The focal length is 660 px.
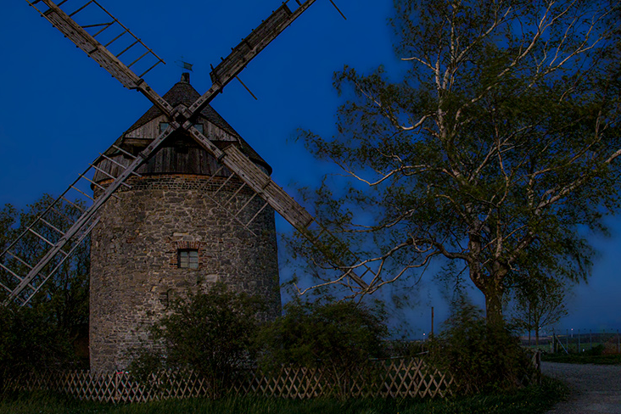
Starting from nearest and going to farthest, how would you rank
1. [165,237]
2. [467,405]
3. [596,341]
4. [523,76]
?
[467,405], [523,76], [165,237], [596,341]

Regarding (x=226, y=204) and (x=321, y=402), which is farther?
(x=226, y=204)

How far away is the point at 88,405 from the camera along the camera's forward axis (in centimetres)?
1590

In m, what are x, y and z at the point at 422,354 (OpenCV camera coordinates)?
(2.33, 3.04, 13.66)

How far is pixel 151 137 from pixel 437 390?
11.3 meters

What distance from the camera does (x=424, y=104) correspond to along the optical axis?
1507 cm

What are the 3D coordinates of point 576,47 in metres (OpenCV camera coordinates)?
(6.30, -3.77, 15.26)

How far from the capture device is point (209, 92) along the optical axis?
19236mm

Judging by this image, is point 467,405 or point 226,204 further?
point 226,204

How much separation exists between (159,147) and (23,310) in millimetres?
5713

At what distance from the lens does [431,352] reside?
13093 millimetres

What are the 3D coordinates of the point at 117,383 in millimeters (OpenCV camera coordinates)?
(-4651, 4239, 16258)

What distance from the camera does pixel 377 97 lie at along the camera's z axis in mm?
15804

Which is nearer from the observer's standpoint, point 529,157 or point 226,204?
point 529,157

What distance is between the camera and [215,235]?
62.2 feet

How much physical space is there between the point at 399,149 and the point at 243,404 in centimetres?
667

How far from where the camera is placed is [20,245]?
27.2 metres

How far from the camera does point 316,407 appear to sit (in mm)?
12743

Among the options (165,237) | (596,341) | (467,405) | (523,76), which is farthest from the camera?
(596,341)

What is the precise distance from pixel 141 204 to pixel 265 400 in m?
7.74

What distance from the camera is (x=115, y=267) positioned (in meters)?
19.1

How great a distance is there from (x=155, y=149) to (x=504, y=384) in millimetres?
11612

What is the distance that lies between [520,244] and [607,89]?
4121 mm
